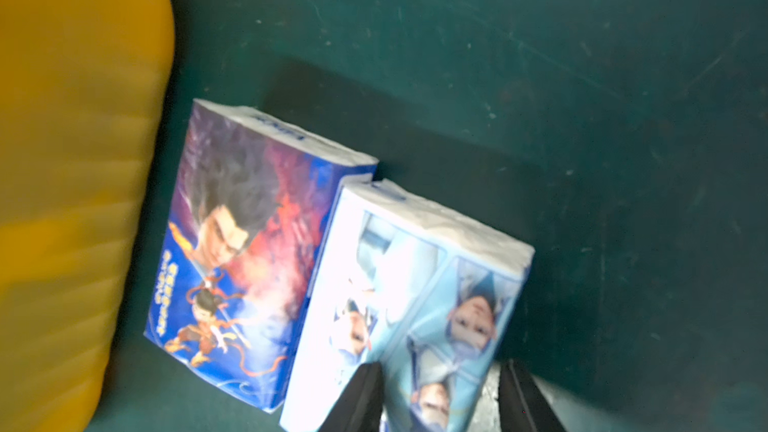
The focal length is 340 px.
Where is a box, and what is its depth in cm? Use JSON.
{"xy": [420, 275], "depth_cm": 8.4}
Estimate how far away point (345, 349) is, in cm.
9.1
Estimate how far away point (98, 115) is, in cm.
11.1
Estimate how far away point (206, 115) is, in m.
0.10
